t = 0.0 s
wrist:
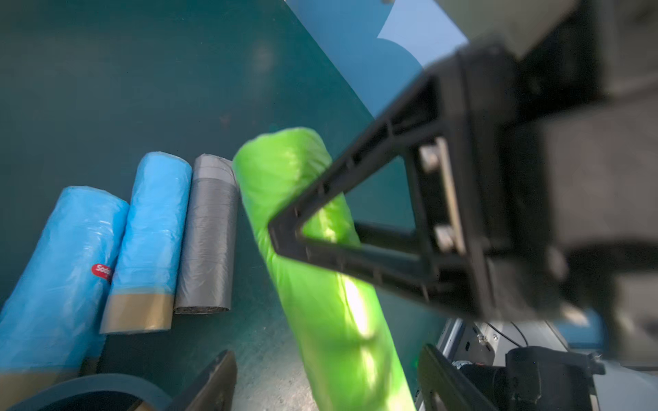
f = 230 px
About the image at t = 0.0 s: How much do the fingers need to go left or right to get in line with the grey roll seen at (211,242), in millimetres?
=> left by 105
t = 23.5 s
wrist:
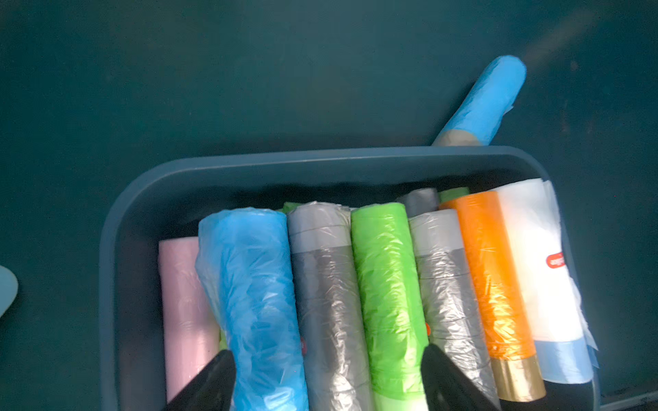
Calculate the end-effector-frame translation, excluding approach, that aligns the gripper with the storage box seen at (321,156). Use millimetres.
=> left by 2, then up by 52
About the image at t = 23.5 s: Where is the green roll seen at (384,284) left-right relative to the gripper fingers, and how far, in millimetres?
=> right by 39
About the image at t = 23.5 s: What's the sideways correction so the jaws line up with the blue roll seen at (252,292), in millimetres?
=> left by 40
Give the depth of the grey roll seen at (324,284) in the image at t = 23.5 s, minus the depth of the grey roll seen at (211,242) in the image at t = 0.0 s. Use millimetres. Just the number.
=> -69
